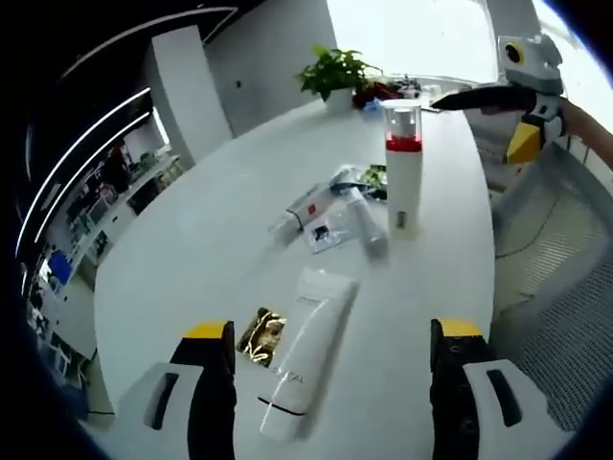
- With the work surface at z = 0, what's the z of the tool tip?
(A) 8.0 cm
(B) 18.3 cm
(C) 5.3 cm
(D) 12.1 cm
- (A) 8.0 cm
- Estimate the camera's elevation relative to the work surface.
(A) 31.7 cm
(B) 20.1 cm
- (B) 20.1 cm
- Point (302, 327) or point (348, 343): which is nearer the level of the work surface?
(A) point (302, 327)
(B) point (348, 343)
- (B) point (348, 343)
